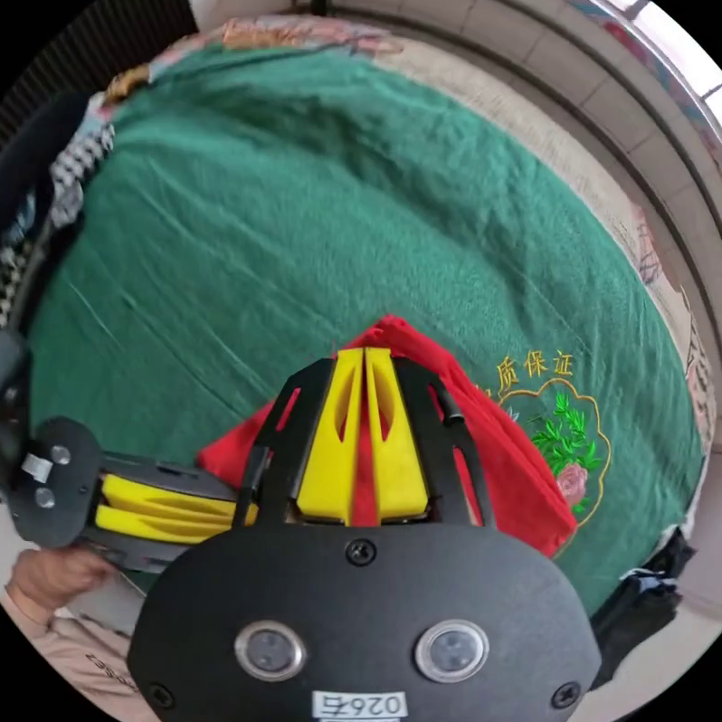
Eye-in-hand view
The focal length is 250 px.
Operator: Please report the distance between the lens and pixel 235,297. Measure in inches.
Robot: 12.0 inches
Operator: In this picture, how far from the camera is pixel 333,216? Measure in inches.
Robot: 12.6 inches
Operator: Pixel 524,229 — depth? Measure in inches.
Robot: 12.5 inches
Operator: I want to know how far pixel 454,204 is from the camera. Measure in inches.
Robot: 12.7 inches
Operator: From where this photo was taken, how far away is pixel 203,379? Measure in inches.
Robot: 11.7 inches
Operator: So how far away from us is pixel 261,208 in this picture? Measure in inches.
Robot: 12.3 inches
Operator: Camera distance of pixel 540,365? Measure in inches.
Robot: 12.8 inches
